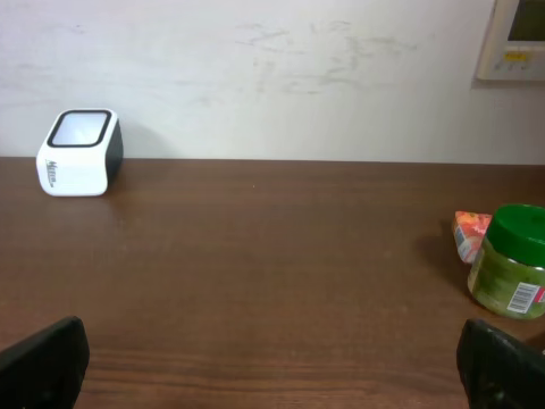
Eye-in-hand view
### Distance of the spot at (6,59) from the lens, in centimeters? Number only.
55.1

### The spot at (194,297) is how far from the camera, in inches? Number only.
13.8

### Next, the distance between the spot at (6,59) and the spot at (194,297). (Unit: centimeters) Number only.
49.6

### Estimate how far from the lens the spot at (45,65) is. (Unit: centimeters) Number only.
55.7

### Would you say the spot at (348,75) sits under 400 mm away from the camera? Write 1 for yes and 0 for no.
0

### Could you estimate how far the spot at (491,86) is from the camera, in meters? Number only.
0.580

